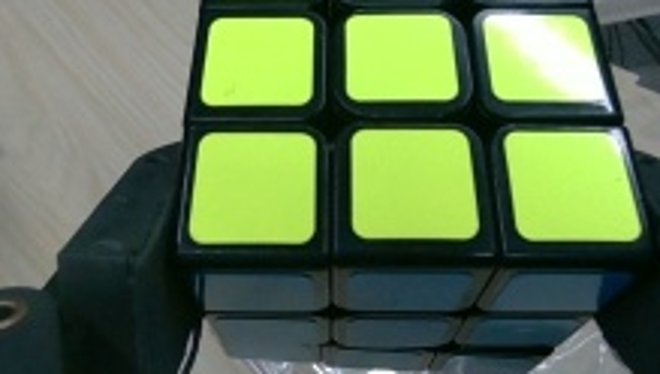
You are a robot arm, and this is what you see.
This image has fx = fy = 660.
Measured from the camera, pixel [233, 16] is 89 mm away.
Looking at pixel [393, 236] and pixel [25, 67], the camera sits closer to pixel [393, 236].
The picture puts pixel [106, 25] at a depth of 472 mm.
